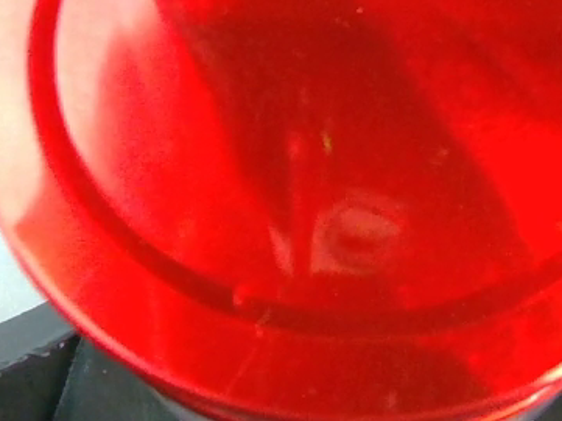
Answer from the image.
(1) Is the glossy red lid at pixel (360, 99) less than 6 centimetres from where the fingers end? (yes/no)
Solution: No.
